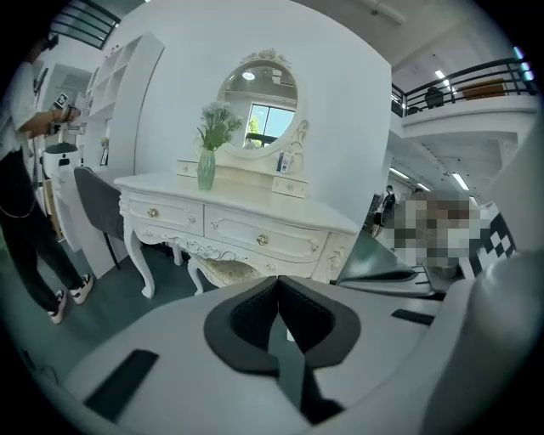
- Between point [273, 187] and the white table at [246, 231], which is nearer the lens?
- the white table at [246, 231]
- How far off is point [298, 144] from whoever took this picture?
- 679 millimetres
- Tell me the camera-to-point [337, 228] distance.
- 367 millimetres
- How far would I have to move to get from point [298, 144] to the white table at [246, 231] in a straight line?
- 591 millimetres
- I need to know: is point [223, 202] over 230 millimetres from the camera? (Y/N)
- Y
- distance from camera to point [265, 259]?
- 409 millimetres
